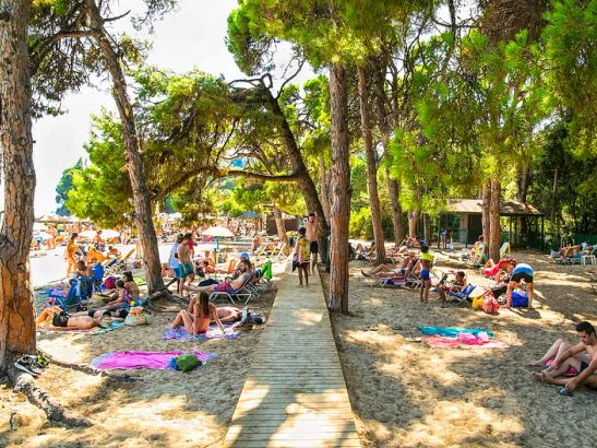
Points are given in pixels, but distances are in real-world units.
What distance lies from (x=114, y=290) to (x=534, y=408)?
35.1ft

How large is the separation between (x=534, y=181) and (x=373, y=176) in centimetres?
1850

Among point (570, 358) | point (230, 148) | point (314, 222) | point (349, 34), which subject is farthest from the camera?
point (230, 148)

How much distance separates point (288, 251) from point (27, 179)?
60.8 ft

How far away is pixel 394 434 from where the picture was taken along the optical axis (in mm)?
4648

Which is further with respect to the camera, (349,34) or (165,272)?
(165,272)

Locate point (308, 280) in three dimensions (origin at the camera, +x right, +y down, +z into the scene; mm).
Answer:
(290, 1575, 12876)

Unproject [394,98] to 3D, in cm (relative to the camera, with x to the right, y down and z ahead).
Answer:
(379, -492, 1773)

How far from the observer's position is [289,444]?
13.3ft

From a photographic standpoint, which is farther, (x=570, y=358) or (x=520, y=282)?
(x=520, y=282)

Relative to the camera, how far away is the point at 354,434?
4.18 metres

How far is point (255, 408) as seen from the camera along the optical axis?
477 cm

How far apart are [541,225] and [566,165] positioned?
372 cm

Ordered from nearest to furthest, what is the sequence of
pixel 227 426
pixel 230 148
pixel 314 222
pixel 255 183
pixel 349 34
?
pixel 227 426
pixel 349 34
pixel 314 222
pixel 230 148
pixel 255 183

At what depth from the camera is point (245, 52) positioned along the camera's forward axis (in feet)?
54.8

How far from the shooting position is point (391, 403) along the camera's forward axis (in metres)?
5.41

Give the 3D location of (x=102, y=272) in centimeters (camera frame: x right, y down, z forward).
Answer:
(-572, 142, 1385)

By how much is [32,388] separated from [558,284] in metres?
14.1

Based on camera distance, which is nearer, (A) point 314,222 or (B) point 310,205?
(A) point 314,222

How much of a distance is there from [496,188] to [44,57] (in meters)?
13.6

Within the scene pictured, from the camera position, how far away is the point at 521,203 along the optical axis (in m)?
26.3

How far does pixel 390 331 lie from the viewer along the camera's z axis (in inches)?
334

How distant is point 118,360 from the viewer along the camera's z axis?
7.10 metres
